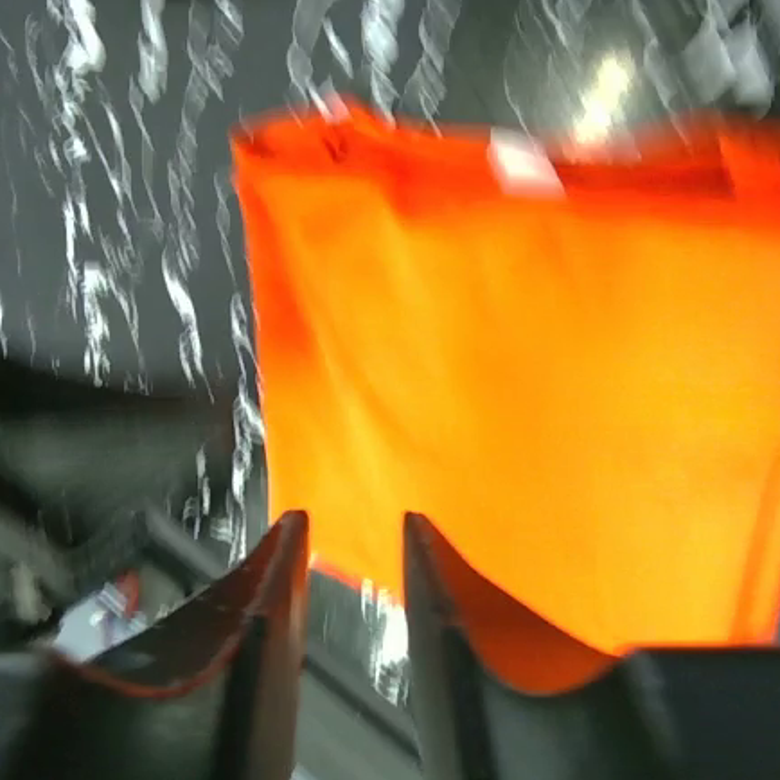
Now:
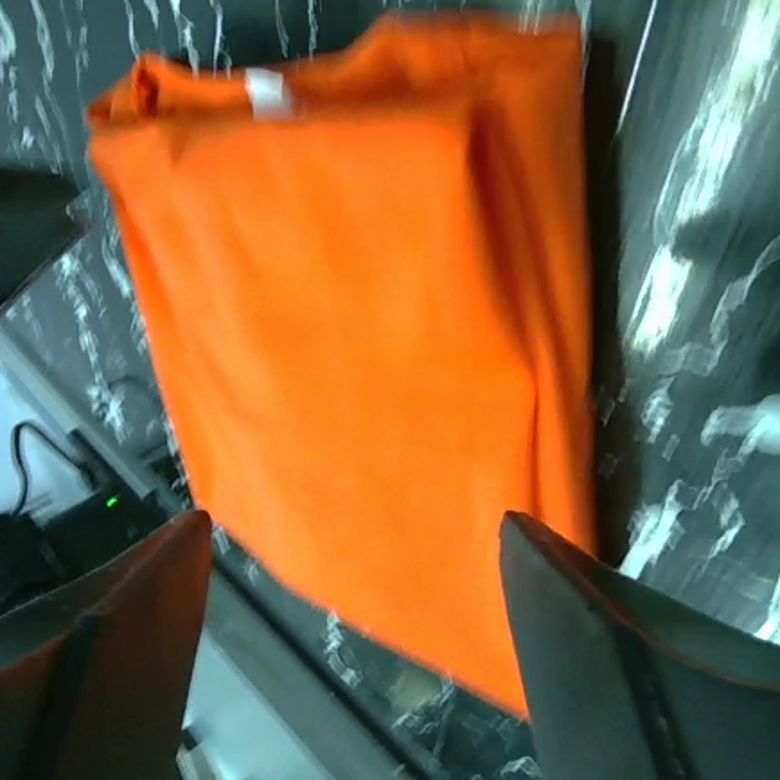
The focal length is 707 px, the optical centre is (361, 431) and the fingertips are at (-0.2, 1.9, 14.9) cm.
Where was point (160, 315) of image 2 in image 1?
[289, 347]
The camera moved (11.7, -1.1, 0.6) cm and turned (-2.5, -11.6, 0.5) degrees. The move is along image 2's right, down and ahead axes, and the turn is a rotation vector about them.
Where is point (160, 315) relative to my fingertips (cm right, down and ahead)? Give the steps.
Match in image 1: (289, 347)
Lens distortion: small
Corrected for the turn = (289, 347) rotated by (2.5, 11.6, -0.5) degrees = (432, 315)
Parallax in x = 432 - 160 = 272 px
Pixels from centre = 432 - 361 = 71 px
Depth = (focal length * move right - pixels from centre * move ahead) / parallax = (707 * 11.7 - 71 * 0.6) / 272 = (8271.9 - 42.6) / 272 = 8229.3 / 272 = 30.3 cm
Right of the camera = (x - centre x) * depth / focal length = (160 - 361) * 30.3 / 707 = -8.6 cm
Down from the camera = (y - centre y) * depth / focal length = (315 - 431) * 30.3 / 707 = -5.0 cm
From the fingertips = (right, down, depth) - fingertips = (-8.6, -5.0, 30.3) - (-0.2, 1.9, 14.9) = (-8.4, -6.9, 15.4) cm
Between the fingers? no
